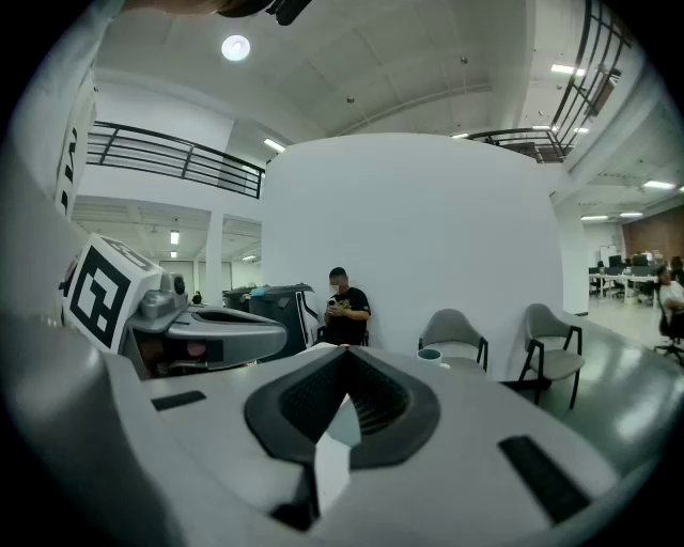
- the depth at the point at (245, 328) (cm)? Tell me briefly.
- It's roughly 13 cm from the lens.
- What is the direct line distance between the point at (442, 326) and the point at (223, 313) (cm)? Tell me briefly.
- That's roughly 144 cm.
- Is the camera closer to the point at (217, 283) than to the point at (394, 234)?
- nope
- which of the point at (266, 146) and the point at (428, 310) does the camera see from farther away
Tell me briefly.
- Farther: the point at (266, 146)
